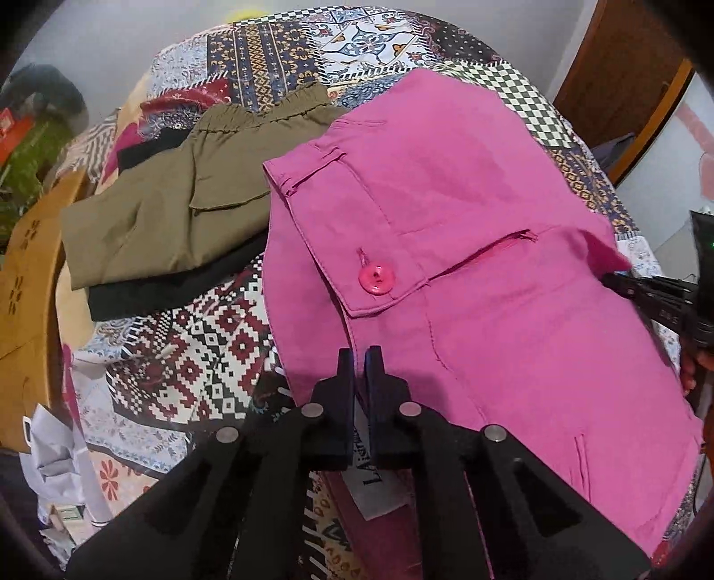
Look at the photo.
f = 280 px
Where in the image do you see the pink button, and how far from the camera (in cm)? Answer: 377,279, 12.8 centimetres
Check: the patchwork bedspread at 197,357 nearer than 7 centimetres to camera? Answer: No.
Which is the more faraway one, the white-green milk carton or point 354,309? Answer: I don't see any white-green milk carton in this image.
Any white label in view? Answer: Yes.
